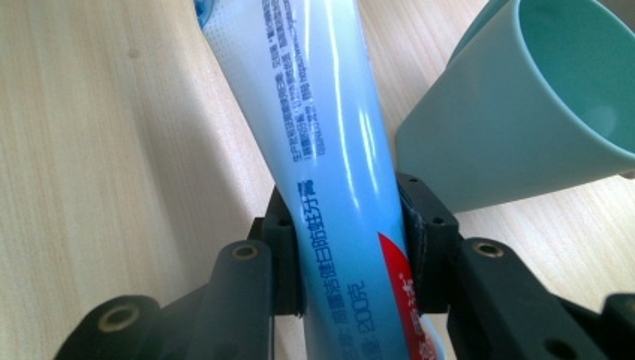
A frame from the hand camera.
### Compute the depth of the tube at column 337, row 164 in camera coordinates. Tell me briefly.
Estimated at 2.8 in.

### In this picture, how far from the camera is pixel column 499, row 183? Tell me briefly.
Pixel column 499, row 183 sits about 5.9 in away.

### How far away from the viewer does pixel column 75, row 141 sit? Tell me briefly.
About 5.9 in.

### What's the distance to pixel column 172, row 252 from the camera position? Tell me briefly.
That's 5.8 in.

